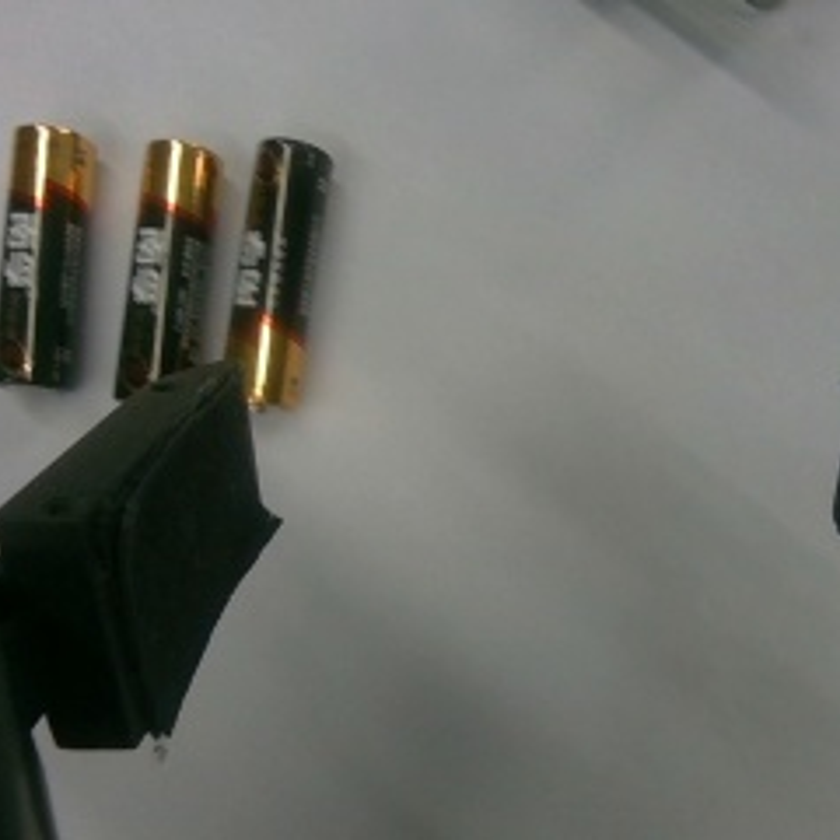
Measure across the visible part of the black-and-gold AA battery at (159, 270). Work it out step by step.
Actual span ~ 1.3 cm
Edges: (130, 267), (203, 276)
Span in the image = sqrt((203 - 130)**2 + (276 - 267)**2) = 74 px
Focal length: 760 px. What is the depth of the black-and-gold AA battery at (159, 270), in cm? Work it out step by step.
Depth = focal length * actual span / span in the image = 760 * 1.3 / 74 = 13.4 cm
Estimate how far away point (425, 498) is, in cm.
14.5
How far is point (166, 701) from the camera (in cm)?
7.4
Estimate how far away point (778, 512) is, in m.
0.143
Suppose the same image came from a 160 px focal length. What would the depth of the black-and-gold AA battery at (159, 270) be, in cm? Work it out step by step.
Depth = focal length * actual span / span in the image = 160 * 1.3 / 74 = 2.8 cm
